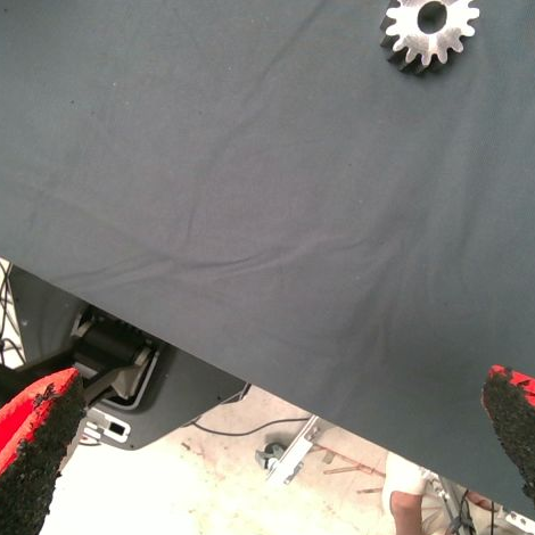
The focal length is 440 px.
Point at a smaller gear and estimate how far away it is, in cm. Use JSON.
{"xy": [422, 29], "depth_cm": 25.8}
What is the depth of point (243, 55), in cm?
29.4
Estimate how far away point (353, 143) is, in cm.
30.1
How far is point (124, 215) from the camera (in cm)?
33.2
